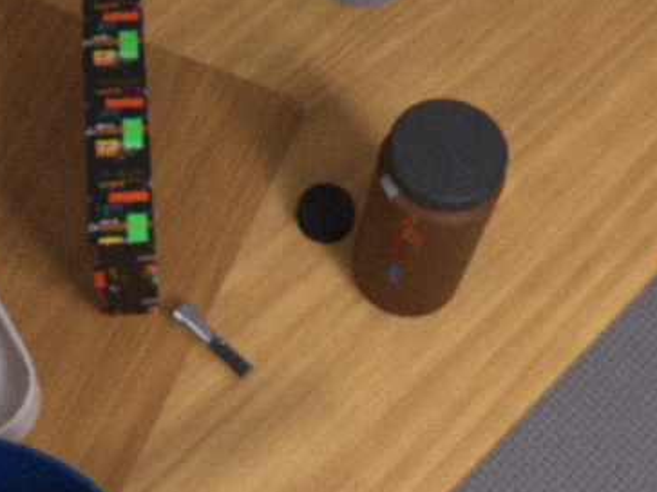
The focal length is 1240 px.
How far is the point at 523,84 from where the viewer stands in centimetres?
82.8

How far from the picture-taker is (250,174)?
0.779 metres

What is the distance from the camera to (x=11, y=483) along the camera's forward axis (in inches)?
24.76

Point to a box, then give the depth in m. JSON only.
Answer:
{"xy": [118, 131], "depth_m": 0.668}

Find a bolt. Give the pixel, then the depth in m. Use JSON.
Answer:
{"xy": [210, 339], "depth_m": 0.715}

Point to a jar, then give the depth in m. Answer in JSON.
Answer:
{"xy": [428, 205], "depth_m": 0.622}

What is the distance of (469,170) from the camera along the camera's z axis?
62.2cm

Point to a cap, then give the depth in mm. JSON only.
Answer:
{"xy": [324, 212], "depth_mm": 757}

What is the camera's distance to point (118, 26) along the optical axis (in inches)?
27.46

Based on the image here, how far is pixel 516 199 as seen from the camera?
0.790 metres
